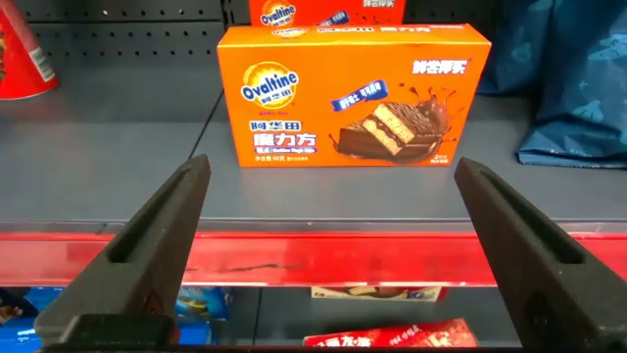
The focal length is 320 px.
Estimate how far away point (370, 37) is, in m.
0.219
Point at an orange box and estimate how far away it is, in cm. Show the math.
Location: (349, 96)
Endpoints: (226, 96), (474, 94)
Size in pixels = √((474 − 226)² + (96 − 94)²) = 248 px
Actual size ≈ 18.4 cm
Distance = focal length × actual size / size in pixels = 320 × 18.4 / 248 = 23.7 cm
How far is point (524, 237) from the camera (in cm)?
8.4
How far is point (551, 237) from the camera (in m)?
0.084
